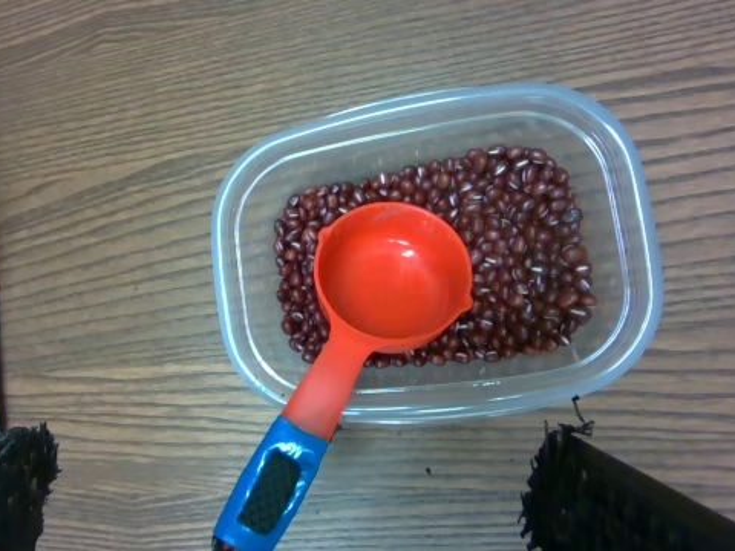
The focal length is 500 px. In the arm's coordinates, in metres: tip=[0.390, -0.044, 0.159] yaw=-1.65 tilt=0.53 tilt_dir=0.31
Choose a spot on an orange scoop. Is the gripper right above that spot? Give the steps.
Orange scoop: at (391, 254)
Spot straight below the gripper: (353, 381)
Offset right in the image ≈ 0.013 m
Offset up in the image ≈ 0.050 m
Image right, in the arm's axes = (cos(yaw), sin(yaw)) = (cos(-1.65), sin(-1.65)) = (-0.079, -0.997)
Image up, in the arm's axes = (-sin(yaw), cos(yaw)) = (0.997, -0.079)
Move = offset right × image right + offset up × image up = 0.013 × (-0.079, -0.997) + 0.050 × (0.997, -0.079) = (0.049, -0.017) m
Goal = tip + move = (0.390, -0.044) + (0.049, -0.017) = (0.439, -0.061) m
Length of the move = √(0.049² + (-0.017)²) = 0.052 m
Lined up (within 0.02 m)? 0.052 ≥ 0.02, so no
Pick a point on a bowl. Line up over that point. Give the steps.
Bowl: at (388, 135)
Spot straight below the gripper: (353, 381)
Offset right in the image ≈ 0.013 m
Offset up in the image ≈ 0.095 m
Image right, in the arm's axes = (cos(yaw), sin(yaw)) = (cos(-1.65), sin(-1.65)) = (-0.079, -0.997)
Image up, in the arm's axes = (-sin(yaw), cos(yaw)) = (0.997, -0.079)
Move = offset right × image right + offset up × image up = 0.013 × (-0.079, -0.997) + 0.095 × (0.997, -0.079) = (0.094, -0.020) m
Goal = tip + move = (0.390, -0.044) + (0.094, -0.020) = (0.484, -0.064) m
Length of the move = √(0.094² + (-0.020)²) = 0.096 m
Lined up before moving (within 0.02 m)? 0.096 ≥ 0.02, so no
